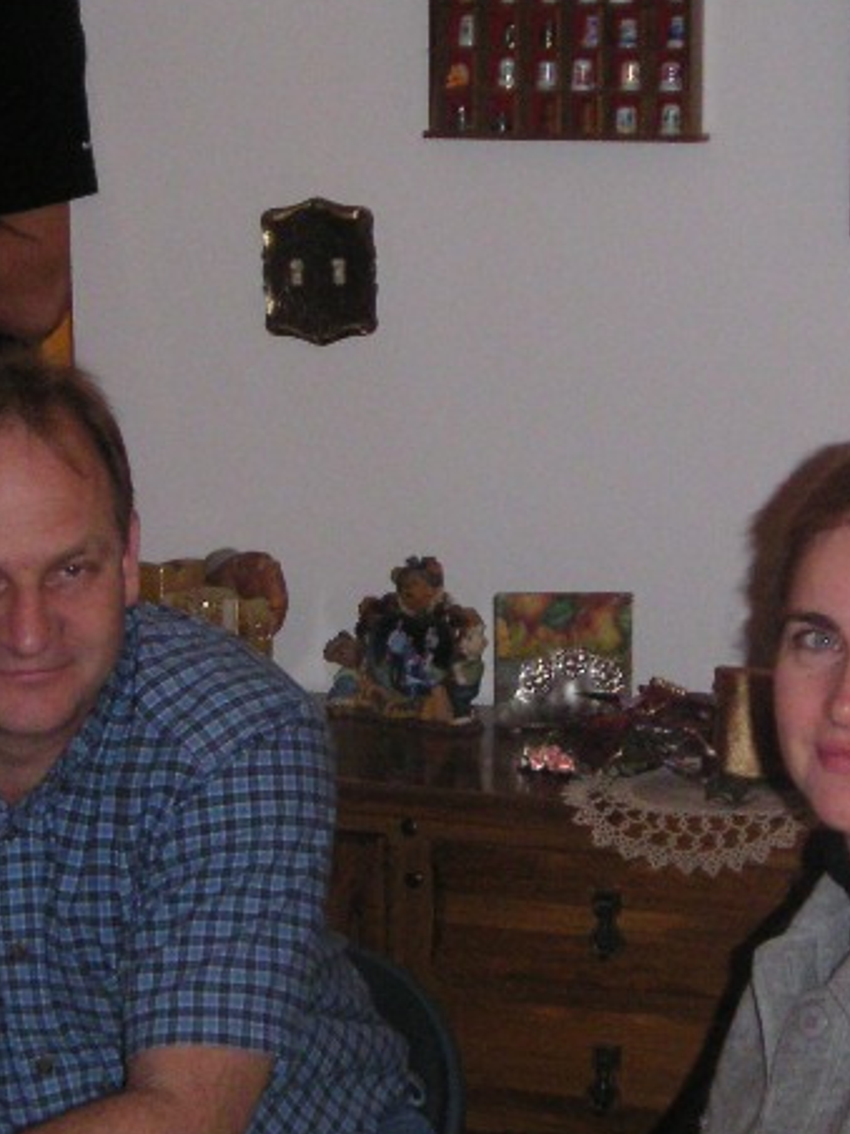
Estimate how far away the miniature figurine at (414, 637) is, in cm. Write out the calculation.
Edge pixels: (414, 555), (414, 719)
Actual span ≈ 16.5 cm
Span in pixels = 719 − 555 = 164 px
Focal length ≈ 3700 px
Distance from the camera = focal length × actual span ÷ span in pixels = 3700 × 16.5 ÷ 164 = 372.3 cm
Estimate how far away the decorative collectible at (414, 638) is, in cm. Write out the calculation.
Edge pixels: (415, 555), (415, 719)
Actual span ≈ 16.5 cm
Span in pixels = 719 − 555 = 164 px
Distance from the camera = focal length × actual span ÷ span in pixels = 3700 × 16.5 ÷ 164 = 372.3 cm
